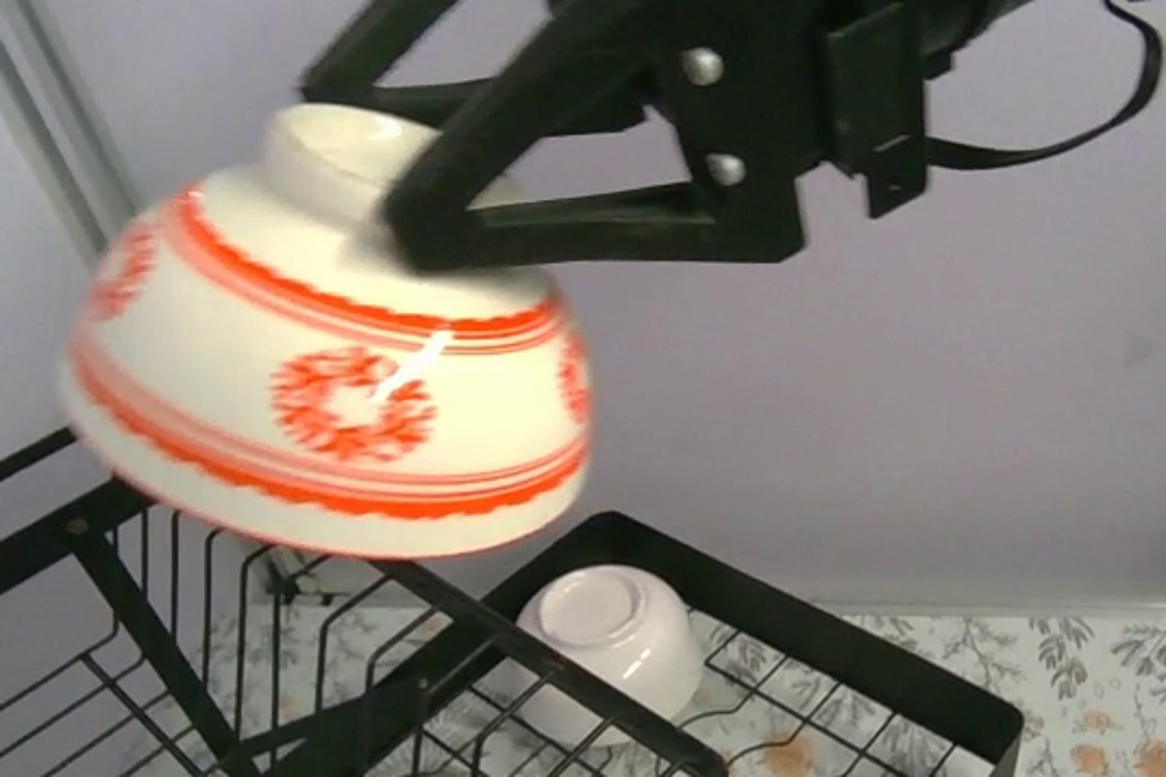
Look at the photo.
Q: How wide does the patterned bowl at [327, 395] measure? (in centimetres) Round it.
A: 7 centimetres
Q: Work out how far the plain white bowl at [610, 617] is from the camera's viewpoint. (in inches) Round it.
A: 20 inches
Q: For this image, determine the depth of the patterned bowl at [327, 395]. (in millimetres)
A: 168 millimetres
